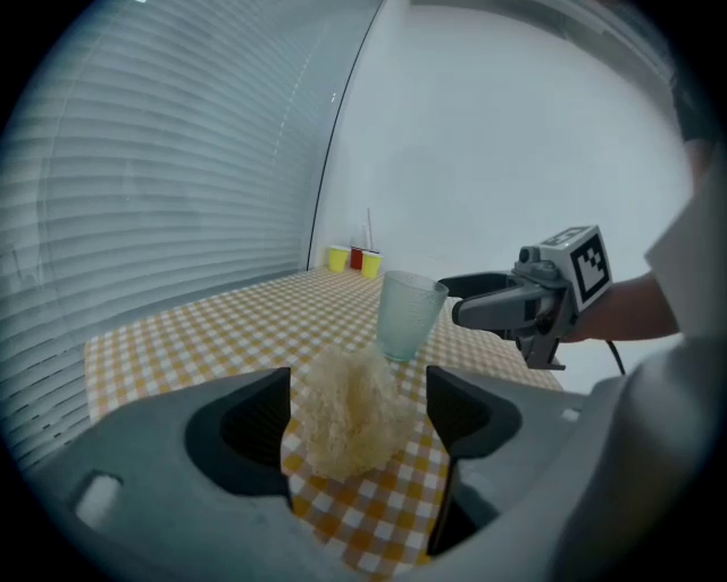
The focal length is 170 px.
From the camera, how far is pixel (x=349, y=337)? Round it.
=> 0.24 m.
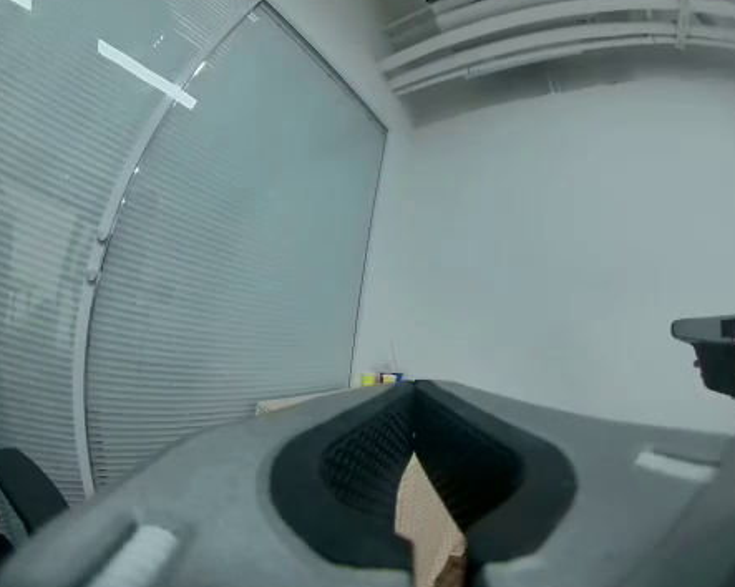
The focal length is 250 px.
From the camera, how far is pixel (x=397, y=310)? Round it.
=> 1.49 m.
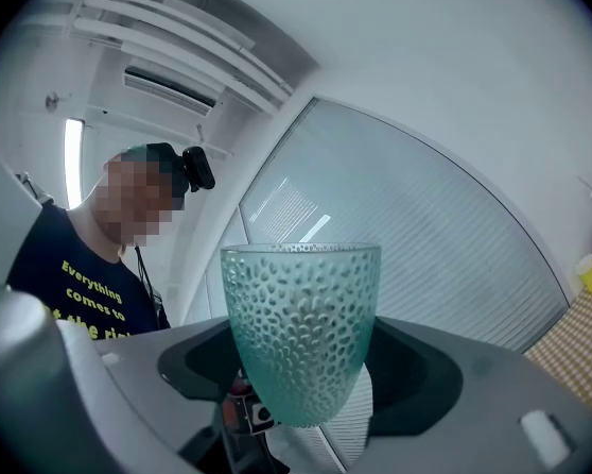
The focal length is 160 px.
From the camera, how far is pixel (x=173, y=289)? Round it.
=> 2.72 m.
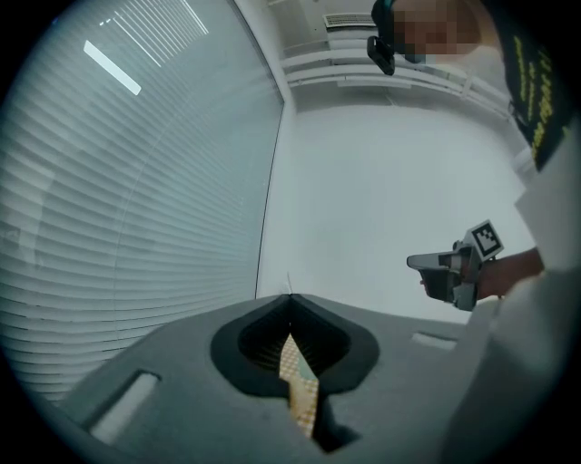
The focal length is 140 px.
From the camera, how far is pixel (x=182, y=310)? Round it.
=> 0.28 m.
